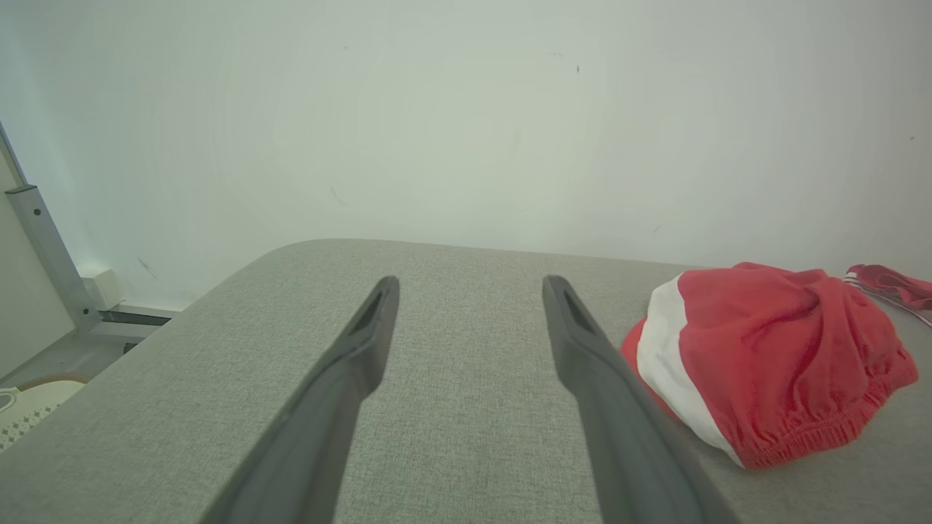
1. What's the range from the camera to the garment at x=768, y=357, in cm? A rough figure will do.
Roughly 21 cm.
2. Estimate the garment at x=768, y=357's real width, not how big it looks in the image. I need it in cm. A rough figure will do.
That'd be about 16 cm.
